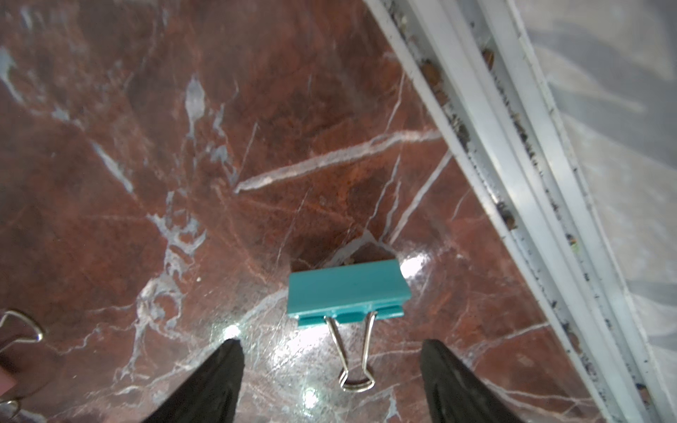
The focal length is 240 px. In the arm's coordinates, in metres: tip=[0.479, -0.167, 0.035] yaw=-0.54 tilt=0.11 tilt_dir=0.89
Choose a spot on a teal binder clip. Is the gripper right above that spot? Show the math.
Teal binder clip: at (355, 293)
Going straight down, the gripper lands at: (331, 313)
Gap right in the picture ~ 0.010 m
Gap up in the picture ~ 0.019 m
Picture right, in the arm's axes = (cos(yaw), sin(yaw)) = (cos(-0.54), sin(-0.54)) = (0.858, -0.514)
Picture up, in the arm's axes = (-sin(yaw), cos(yaw)) = (0.514, 0.858)
Move = gap right * picture right + gap up * picture up = 0.010 * (0.858, -0.514) + 0.019 * (0.514, 0.858) = (0.018, 0.011) m
Goal = tip + move = (0.479, -0.167) + (0.018, 0.011) = (0.497, -0.156) m
Distance to move = sqrt(0.018**2 + 0.011**2) = 0.021 m
Lined up (within 0.02 m)? 0.021 >= 0.02, so no
